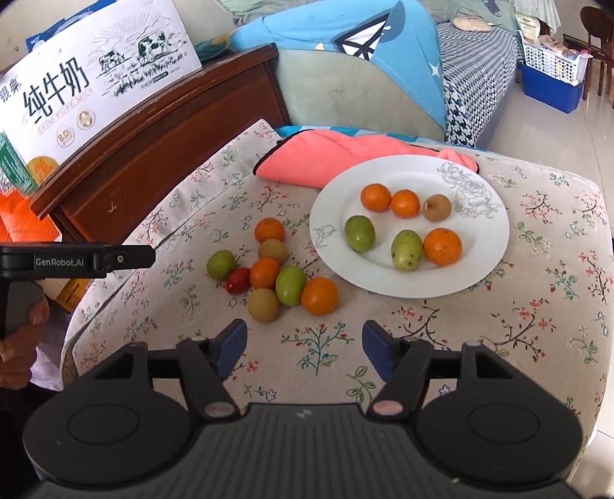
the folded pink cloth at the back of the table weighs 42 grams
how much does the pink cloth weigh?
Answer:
the pink cloth weighs 42 grams.
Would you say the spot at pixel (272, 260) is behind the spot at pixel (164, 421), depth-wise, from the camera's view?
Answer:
Yes.
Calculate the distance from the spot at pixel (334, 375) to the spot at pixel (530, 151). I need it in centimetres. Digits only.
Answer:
115.2
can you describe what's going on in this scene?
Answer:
a black gripper is held over a table with a floral cloth, where small orange, green, brown and red fruits sit in a loose group and more of them are on a white plate. behind the table there's a folded pink cloth, a dark wooden headboard and some blue bedding. a printed white carton is off to the left.
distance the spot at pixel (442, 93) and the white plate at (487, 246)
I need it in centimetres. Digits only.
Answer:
27.2
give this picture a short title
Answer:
small fruit on a patterned tablecloth
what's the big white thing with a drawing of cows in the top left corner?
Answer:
it's a carton with chinese writing on it, which looks like milk packaging.
